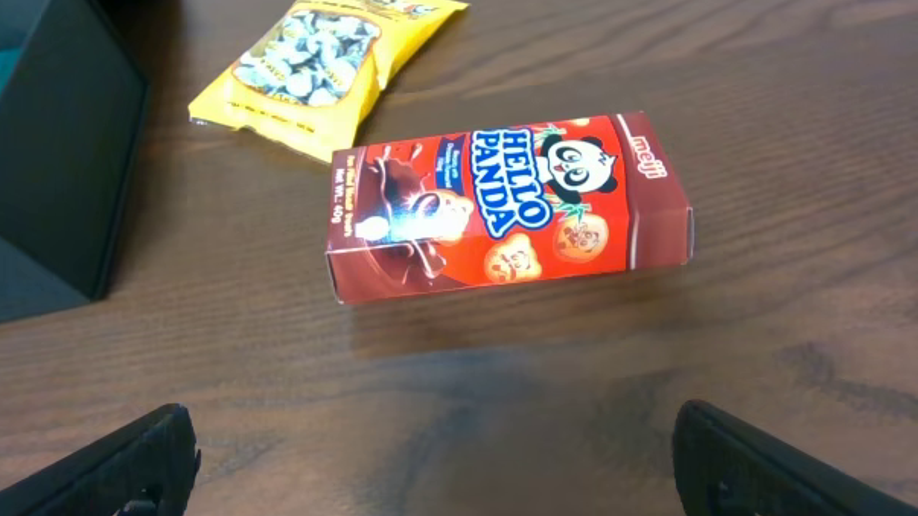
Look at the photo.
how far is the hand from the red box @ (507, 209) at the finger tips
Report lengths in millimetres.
115 mm

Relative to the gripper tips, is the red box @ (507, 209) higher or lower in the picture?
higher

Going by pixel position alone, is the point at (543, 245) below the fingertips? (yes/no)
no

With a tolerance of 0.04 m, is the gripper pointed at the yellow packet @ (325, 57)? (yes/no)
no

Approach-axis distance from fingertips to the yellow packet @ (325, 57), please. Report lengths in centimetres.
24.2 cm

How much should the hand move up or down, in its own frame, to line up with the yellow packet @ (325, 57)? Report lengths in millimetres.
59 mm up

